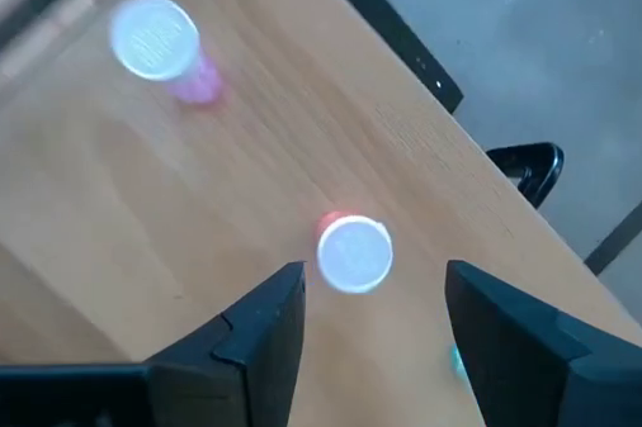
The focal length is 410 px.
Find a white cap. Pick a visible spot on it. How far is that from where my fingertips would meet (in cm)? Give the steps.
Where the fingertips would meet: at (383, 277), depth ≈ 10.9 cm
White cap: at (152, 29), depth ≈ 13.4 cm
Ahead = object depth − fingertip depth = 13.4 − 10.9 = 2.5 cm
Right of the fingertips ≈ -7.3 cm
Down from the fingertips ≈ -7.7 cm
Distance = √(ahead² + right² + down²) = √(2.5² + (-7.3)² + (-7.7)²) = 10.9 cm
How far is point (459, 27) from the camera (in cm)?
120.8
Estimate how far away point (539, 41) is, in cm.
124.2
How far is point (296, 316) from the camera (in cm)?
8.9
